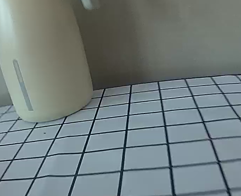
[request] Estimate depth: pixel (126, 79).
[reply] 49.7 centimeters
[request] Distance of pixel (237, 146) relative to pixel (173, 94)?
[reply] 16.1 centimeters
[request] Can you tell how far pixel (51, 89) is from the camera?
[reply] 36.8 centimeters
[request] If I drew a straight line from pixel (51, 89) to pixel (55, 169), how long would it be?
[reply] 13.6 centimeters
